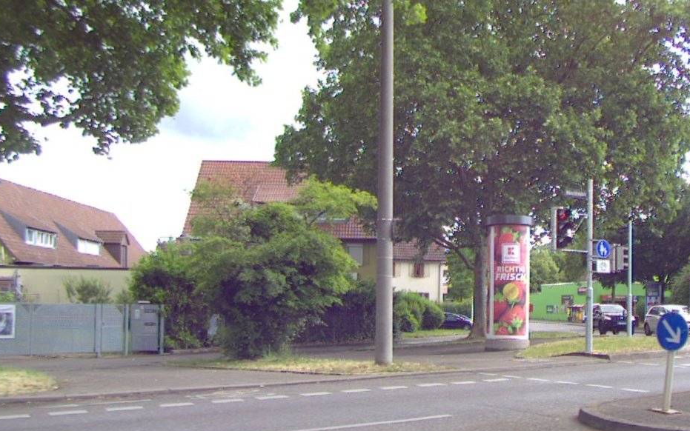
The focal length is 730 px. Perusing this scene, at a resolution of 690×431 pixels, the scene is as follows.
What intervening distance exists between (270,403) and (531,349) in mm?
11212

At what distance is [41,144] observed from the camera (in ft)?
49.9

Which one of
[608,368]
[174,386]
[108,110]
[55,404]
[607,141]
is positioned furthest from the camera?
[607,141]

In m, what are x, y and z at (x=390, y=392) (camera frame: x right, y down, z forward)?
(0.64, 2.41, 10.11)

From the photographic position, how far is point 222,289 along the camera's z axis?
2051cm

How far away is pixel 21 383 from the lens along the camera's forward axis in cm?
1125

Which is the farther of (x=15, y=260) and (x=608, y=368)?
(x=15, y=260)

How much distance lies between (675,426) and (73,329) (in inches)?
854

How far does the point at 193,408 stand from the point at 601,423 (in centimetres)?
477

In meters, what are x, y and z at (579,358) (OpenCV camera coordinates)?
(5.06, 2.96, 15.37)

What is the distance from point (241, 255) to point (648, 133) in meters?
17.1

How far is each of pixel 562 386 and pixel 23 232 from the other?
4812cm

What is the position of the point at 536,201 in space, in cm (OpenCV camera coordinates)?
(657, -45, 2481)

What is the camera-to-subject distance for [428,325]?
5276 cm

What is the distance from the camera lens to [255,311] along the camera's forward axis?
19918 millimetres

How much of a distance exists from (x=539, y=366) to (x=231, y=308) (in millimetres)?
9499

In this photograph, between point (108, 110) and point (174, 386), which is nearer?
point (174, 386)

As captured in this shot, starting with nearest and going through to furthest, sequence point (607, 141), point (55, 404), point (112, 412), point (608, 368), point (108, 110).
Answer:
point (112, 412) < point (55, 404) < point (608, 368) < point (108, 110) < point (607, 141)

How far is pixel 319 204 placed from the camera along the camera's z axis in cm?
1916

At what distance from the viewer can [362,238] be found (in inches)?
1970

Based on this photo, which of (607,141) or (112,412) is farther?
(607,141)

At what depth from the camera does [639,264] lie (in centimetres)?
6793

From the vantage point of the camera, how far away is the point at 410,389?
10.3 m
